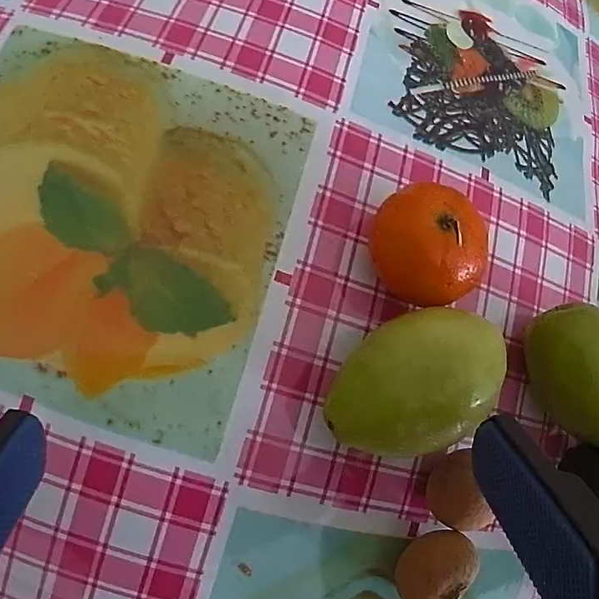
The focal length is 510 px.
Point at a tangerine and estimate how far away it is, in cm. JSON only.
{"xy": [429, 238], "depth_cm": 13.7}
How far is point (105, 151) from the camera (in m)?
0.153
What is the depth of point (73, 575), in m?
0.120
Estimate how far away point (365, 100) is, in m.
0.177
